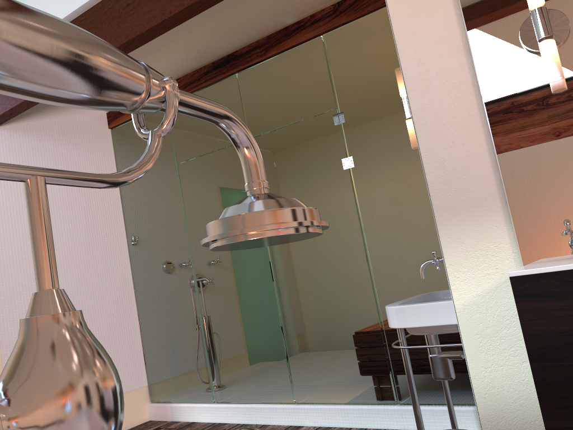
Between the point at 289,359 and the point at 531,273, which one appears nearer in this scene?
the point at 531,273

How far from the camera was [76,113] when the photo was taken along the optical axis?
390 centimetres

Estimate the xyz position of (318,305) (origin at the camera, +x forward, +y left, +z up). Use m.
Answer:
(3.07, -0.20, -0.44)

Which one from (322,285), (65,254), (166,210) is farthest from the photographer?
(166,210)

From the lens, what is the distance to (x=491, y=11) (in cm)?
155

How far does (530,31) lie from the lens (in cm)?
147

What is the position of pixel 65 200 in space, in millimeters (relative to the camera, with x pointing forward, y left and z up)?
(3631, 1621, 250)

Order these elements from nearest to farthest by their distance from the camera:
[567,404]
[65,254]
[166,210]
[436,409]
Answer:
[567,404] → [436,409] → [65,254] → [166,210]

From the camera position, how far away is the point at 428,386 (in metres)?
2.72

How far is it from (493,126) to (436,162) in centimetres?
20

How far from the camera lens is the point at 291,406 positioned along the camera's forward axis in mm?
3183

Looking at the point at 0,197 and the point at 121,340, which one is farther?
the point at 121,340

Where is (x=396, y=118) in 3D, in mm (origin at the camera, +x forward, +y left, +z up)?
(2804, -622, 658)

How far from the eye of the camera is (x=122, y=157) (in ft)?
13.3

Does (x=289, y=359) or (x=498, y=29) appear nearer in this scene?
(x=498, y=29)

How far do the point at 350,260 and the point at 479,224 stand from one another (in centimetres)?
142

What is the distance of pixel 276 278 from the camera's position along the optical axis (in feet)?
10.6

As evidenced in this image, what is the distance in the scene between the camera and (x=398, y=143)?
2.79 m

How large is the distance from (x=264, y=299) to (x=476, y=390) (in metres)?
1.87

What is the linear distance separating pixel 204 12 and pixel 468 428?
9.07ft

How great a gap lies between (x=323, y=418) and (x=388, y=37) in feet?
7.55

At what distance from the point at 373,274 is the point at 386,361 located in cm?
50

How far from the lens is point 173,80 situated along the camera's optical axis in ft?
0.73
